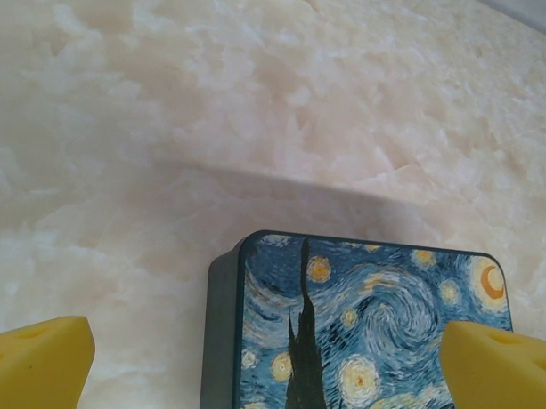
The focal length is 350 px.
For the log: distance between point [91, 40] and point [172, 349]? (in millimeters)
Close to 210 millimeters.
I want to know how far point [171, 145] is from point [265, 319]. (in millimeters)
Straight line: 140 millimeters.
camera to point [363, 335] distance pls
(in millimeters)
Approximately 170 millimeters.
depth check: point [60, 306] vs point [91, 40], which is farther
Point [91, 40], by depth.
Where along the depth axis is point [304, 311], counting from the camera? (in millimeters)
The camera is 161 millimeters from point [304, 311].
